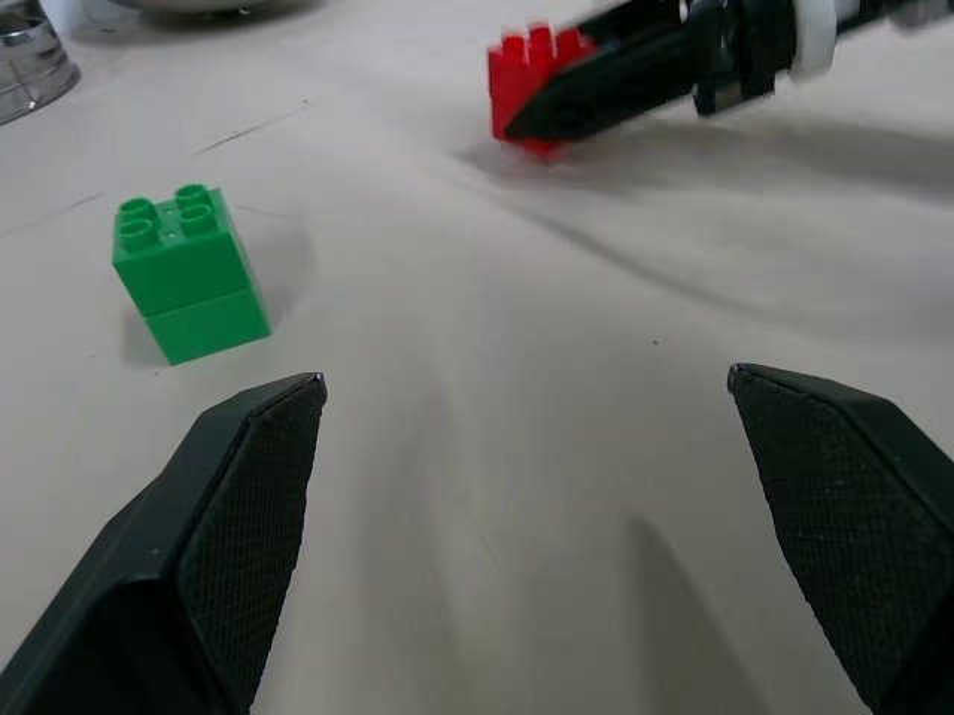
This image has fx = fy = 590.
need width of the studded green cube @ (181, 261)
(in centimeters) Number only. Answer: 3.2
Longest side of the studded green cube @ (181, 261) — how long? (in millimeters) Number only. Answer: 46
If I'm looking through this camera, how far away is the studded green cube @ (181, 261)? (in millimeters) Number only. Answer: 159
